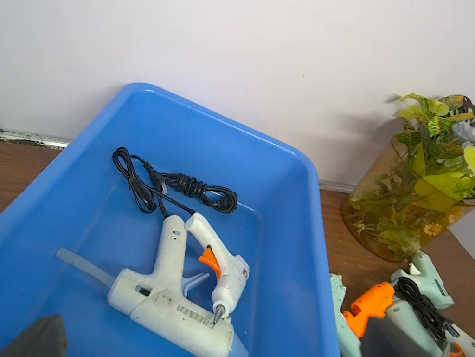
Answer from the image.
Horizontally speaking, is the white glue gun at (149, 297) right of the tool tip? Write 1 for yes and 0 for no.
0
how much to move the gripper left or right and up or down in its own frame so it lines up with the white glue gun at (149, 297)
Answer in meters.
It's 0.061 meters left and 0.194 meters down.
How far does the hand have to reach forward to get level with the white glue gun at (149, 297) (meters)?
Around 0.164 meters to go.
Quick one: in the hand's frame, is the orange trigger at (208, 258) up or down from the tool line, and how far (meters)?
Move the gripper 0.202 meters down.
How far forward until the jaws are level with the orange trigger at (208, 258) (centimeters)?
22.3 centimeters forward.
